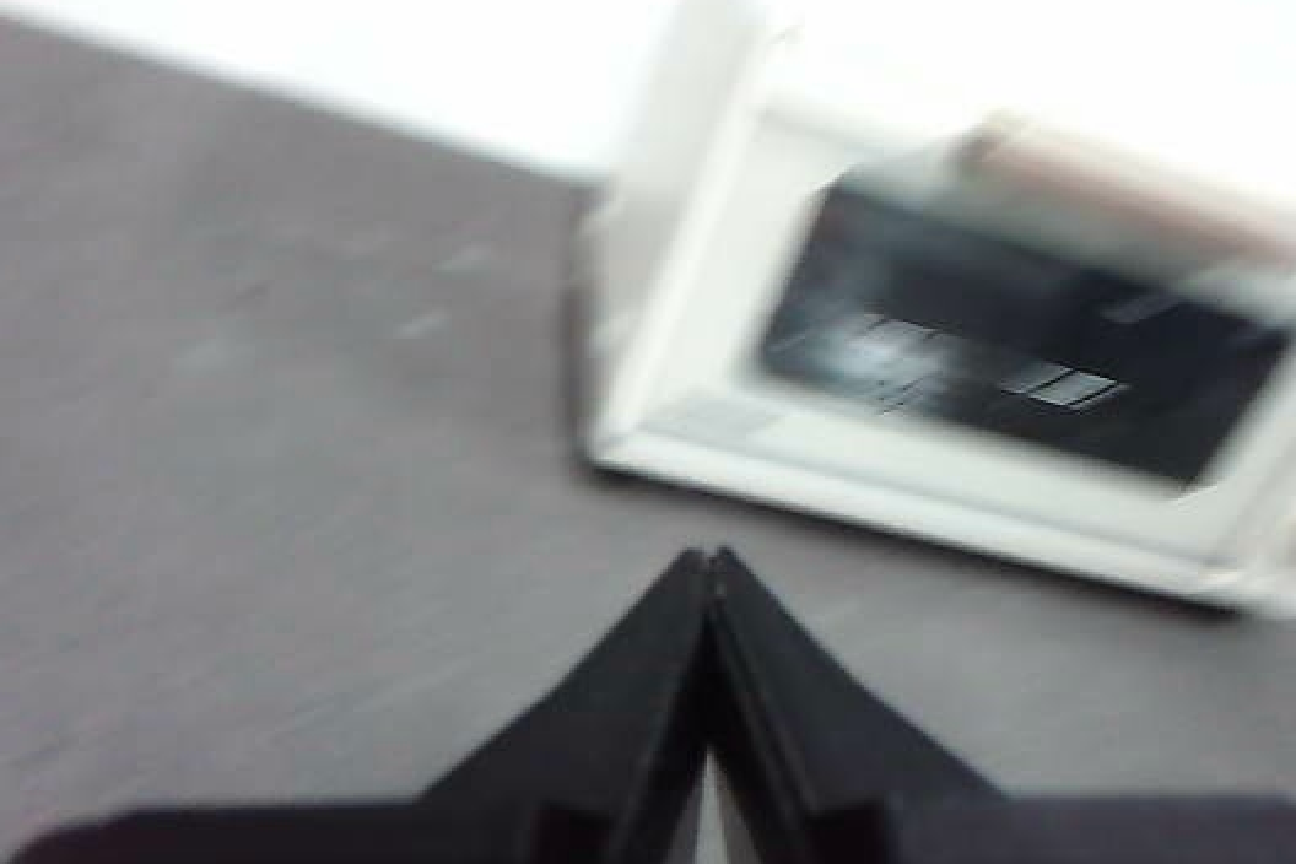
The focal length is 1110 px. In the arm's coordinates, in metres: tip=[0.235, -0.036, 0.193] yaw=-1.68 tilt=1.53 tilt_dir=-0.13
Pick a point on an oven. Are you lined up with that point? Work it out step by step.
Oven: pixel (1007, 347)
Going straight down, the gripper lands: below the picture
Offset right in the picture ≈ 0.143 m
Offset up in the picture ≈ 0.303 m
Picture right, in the arm's axes = (cos(yaw), sin(yaw)) = (cos(-1.68), sin(-1.68)) = (-0.109, -0.994)
Picture up, in the arm's axes = (-sin(yaw), cos(yaw)) = (0.994, -0.109)
Move = offset right × picture right + offset up × picture up = 0.143 × (-0.109, -0.994) + 0.303 × (0.994, -0.109) = (0.286, -0.175) m
Goal = tip + move = (0.235, -0.036) + (0.286, -0.175) = (0.521, -0.211) m
Distance to move = √(0.286² + (-0.175)²) = 0.335 m
Lined up (within 0.02 m)? 0.335 ≥ 0.02, so no
